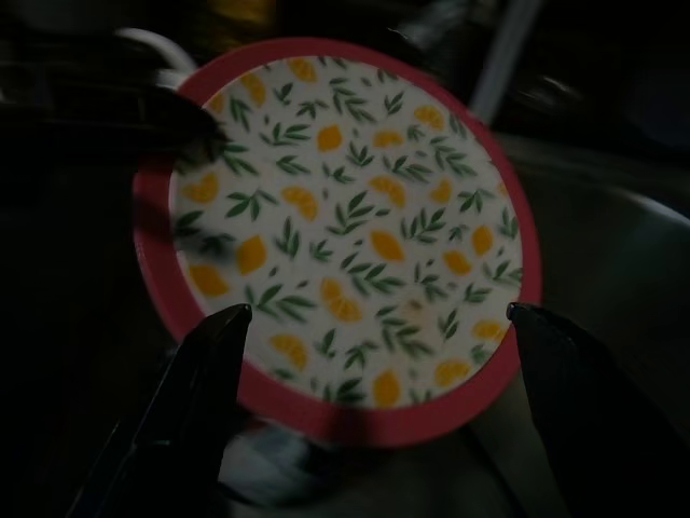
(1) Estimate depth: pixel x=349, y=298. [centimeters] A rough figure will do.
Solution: Approximately 20 cm.
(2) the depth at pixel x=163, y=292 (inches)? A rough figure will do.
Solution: Approximately 7 in.
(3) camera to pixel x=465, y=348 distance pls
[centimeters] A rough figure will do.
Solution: Approximately 21 cm.
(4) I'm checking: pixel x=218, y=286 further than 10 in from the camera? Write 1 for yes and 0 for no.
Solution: 0
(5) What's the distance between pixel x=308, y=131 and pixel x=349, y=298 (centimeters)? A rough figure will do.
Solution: Approximately 9 cm.
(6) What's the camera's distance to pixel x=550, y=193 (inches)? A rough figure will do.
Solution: Approximately 16 in.
